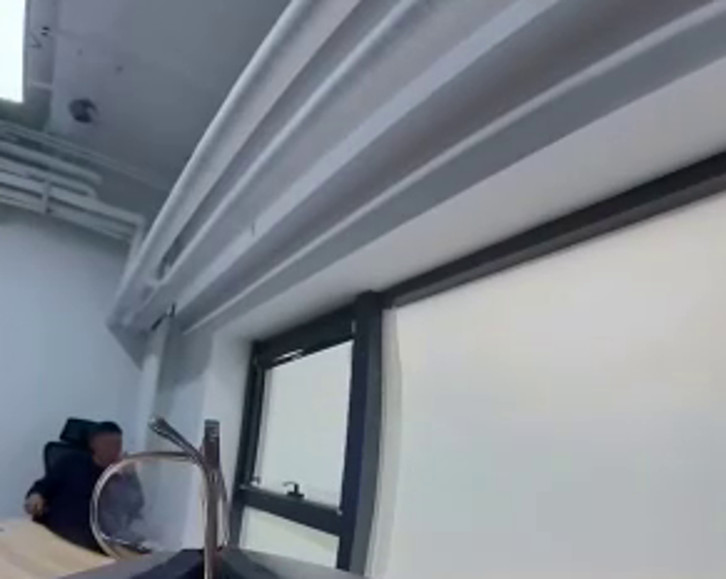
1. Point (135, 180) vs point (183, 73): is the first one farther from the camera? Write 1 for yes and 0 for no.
1
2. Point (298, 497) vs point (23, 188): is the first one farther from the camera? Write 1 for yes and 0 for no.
0
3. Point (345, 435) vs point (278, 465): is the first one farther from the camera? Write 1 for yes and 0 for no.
0
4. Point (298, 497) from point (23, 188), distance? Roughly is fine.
Point (298, 497) and point (23, 188) sit about 2.8 meters from each other.
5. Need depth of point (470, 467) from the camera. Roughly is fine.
Measured from the camera, point (470, 467) is 1.1 meters away.
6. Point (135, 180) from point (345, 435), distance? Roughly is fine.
The real-world distance between point (135, 180) and point (345, 435) is approximately 2.6 meters.
